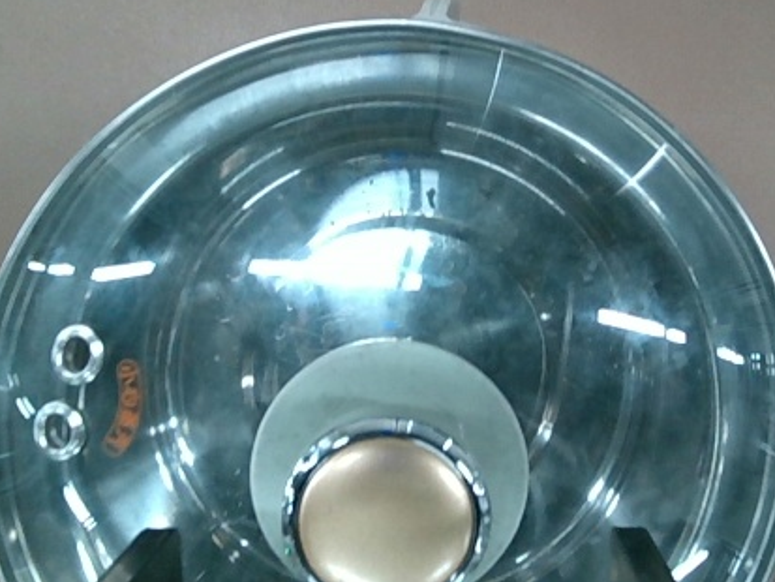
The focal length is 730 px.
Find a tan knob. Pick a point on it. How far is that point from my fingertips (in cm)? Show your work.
Where the fingertips would meet: at (397, 544), depth ≈ 16.4 cm
Tan knob: at (389, 513), depth ≈ 15.5 cm
Forward = object depth − fingertip depth = 15.5 − 16.4 = -0.9 cm
Right of the fingertips ≈ -0.1 cm
Down from the fingertips ≈ -1.0 cm
Distance = √(forward² + right² + down²) = √((-0.9)² + (-0.1)² + (-1.0)²) = 1.3 cm
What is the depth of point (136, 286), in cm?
20.1
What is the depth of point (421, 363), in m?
0.18
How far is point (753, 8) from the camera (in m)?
0.34
